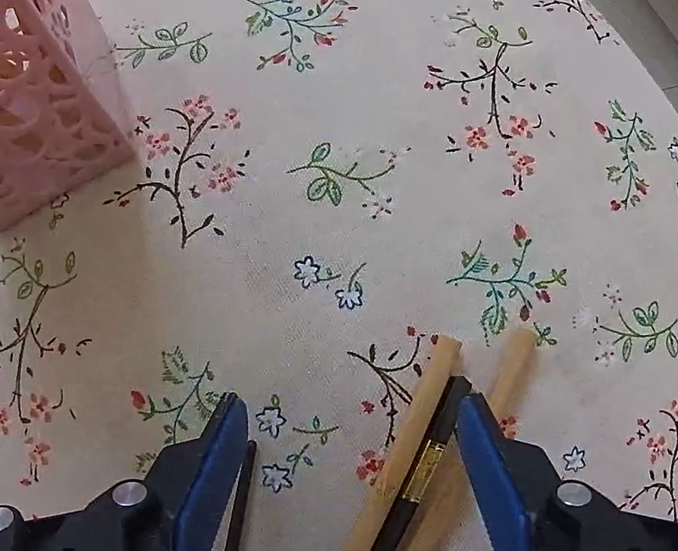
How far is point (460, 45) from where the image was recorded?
0.556 ft

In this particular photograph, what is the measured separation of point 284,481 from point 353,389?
0.119ft

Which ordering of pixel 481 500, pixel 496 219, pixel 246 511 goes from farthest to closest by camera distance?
pixel 496 219, pixel 246 511, pixel 481 500

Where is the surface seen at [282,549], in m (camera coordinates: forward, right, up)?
(0.129, -0.019, -0.087)

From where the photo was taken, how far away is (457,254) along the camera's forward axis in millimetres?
152

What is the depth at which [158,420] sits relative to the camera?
13.5 cm

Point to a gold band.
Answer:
(421,476)

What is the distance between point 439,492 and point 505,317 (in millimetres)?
61

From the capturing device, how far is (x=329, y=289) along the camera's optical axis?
14.7cm

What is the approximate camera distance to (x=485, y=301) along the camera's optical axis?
14.9 centimetres

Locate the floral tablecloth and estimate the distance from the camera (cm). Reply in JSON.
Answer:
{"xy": [356, 96], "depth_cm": 16.1}

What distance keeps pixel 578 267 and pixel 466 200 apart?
0.159 ft

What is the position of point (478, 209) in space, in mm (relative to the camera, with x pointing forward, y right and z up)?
(155, 48, 23)

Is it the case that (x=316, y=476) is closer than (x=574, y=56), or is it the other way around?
(x=316, y=476)

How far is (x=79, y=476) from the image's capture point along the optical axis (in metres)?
0.13

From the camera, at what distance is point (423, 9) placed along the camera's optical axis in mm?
173

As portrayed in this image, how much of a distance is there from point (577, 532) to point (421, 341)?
88 millimetres

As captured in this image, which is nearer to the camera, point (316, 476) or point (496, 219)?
point (316, 476)

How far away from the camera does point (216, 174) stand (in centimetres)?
15.2
